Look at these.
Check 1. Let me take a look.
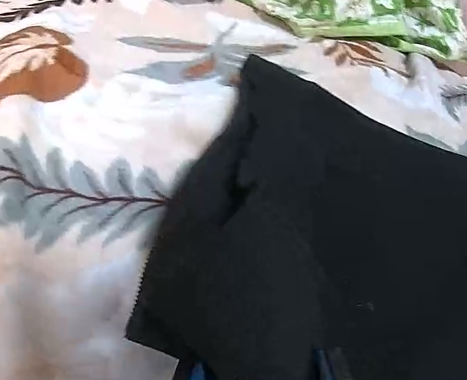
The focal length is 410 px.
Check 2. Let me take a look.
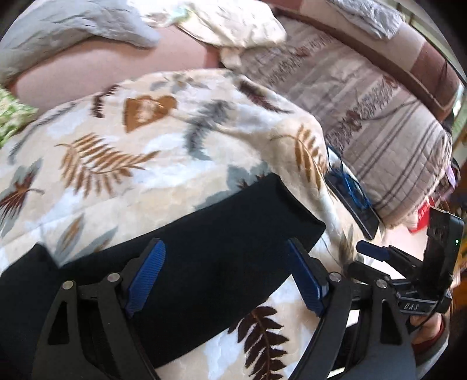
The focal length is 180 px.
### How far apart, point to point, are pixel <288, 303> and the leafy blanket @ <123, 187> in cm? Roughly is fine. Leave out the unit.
24

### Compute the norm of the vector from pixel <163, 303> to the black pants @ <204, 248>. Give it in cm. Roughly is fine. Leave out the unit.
7

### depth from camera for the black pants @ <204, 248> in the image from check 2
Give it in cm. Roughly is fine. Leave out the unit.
17

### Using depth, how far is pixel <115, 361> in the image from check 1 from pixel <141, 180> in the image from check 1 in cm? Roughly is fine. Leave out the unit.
10

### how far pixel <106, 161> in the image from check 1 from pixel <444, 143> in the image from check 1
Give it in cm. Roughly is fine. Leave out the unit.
29

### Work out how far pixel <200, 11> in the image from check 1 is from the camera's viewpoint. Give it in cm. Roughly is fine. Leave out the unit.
40

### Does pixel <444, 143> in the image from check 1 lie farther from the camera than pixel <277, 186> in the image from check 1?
Yes

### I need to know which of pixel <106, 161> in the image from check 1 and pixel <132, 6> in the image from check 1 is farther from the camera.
pixel <132, 6> in the image from check 1

